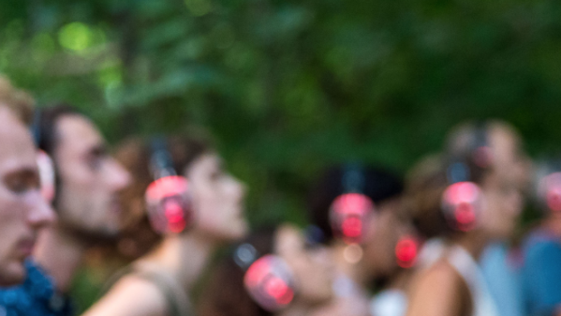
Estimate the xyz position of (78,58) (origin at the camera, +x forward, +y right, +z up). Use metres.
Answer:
(6.11, -1.10, 0.54)

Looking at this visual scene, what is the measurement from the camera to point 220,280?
15.6 feet

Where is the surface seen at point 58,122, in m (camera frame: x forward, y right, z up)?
(3.66, -0.72, 0.12)

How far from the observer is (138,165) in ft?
14.9

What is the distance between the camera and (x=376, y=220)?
19.2 feet

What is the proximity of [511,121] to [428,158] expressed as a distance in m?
1.29

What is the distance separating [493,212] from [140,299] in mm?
2692

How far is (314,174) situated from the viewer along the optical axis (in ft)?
23.9

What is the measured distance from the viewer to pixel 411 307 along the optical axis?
204 inches

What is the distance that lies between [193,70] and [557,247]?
2945 mm

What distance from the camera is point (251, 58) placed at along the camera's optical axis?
6.98 meters

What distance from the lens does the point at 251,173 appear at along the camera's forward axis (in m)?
7.30

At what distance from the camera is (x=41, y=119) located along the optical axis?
145 inches

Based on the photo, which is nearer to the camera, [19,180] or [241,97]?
[19,180]

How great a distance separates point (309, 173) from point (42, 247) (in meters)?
3.85

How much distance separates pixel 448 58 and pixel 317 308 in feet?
10.8

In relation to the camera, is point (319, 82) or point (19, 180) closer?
point (19, 180)

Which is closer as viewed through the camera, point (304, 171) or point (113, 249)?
point (113, 249)

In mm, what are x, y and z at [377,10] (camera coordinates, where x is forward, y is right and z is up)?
(7389, 620, 942)

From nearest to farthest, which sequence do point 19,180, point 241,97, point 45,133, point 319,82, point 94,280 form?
point 19,180 < point 45,133 < point 94,280 < point 241,97 < point 319,82

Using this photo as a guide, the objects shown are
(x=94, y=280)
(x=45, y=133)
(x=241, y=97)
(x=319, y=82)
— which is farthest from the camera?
(x=319, y=82)

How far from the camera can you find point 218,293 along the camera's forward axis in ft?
15.5

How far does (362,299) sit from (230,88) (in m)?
1.35
